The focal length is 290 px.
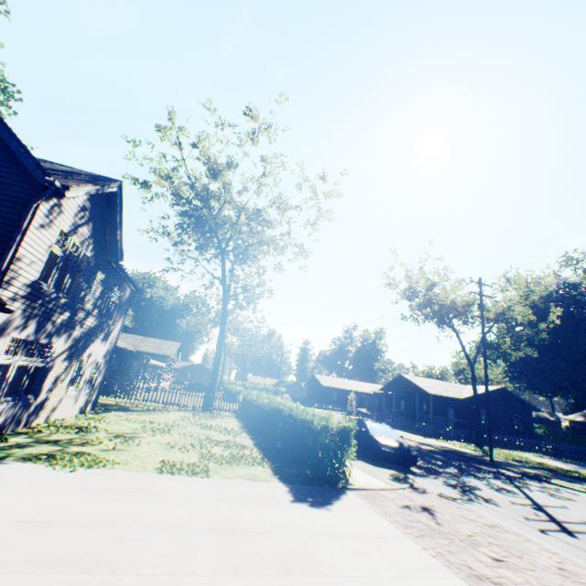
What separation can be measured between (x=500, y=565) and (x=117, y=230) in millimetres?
15184

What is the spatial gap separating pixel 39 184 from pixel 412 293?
34318 mm

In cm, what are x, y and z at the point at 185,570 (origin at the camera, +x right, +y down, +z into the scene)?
(-141, 364, 384)

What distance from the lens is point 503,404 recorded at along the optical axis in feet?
121

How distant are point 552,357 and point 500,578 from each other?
53114 millimetres

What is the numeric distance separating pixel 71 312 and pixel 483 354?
2315 centimetres

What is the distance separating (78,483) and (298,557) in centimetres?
474

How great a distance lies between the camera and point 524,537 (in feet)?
22.0

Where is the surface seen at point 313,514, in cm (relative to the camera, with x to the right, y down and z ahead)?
(44, 474, 628)

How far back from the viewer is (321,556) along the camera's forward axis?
4680 mm

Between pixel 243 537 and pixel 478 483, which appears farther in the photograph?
pixel 478 483

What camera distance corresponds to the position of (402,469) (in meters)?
12.4

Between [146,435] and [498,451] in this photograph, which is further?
[498,451]

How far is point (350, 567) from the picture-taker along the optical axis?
4492mm

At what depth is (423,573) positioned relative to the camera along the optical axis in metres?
4.62

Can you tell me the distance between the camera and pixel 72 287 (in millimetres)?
11312

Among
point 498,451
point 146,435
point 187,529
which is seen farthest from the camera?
point 498,451

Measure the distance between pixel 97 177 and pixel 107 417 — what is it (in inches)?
429

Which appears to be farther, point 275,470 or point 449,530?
point 275,470

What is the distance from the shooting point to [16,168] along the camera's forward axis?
827 centimetres

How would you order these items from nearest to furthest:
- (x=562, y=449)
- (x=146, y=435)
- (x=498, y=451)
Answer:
(x=146, y=435), (x=498, y=451), (x=562, y=449)

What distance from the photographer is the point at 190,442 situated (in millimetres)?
11344

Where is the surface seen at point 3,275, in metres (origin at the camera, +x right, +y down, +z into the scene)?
(-7.42, -0.46, 7.50)
